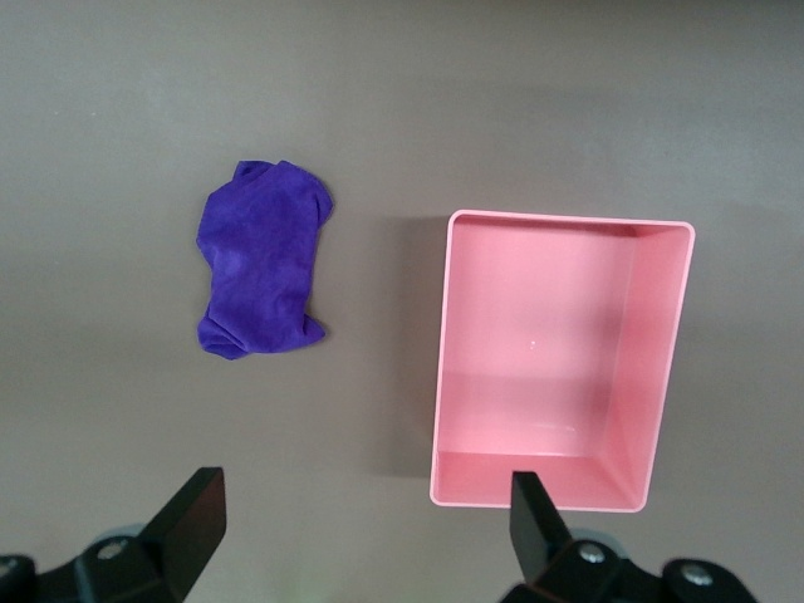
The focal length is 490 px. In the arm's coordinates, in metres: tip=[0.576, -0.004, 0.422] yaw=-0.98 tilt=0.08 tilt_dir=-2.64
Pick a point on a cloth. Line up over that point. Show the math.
Cloth: at (264, 219)
Where the gripper would land: (395, 284)
Offset right in the picture ≈ -0.145 m
Offset up in the picture ≈ 0.079 m
Picture right, in the arm's axes = (cos(yaw), sin(yaw)) = (cos(-0.98), sin(-0.98)) = (0.557, -0.830)
Picture up, in the arm's axes = (-sin(yaw), cos(yaw)) = (0.830, 0.557)
Move = offset right × picture right + offset up × picture up = -0.145 × (0.557, -0.830) + 0.079 × (0.830, 0.557) = (-0.015, 0.164) m
New position = tip + move = (0.576, -0.004) + (-0.015, 0.164) = (0.561, 0.160) m
Length of the move = √((-0.015)² + 0.164²) = 0.165 m
Lined up before moving (within 0.02 m)? 0.165 ≥ 0.02, so no
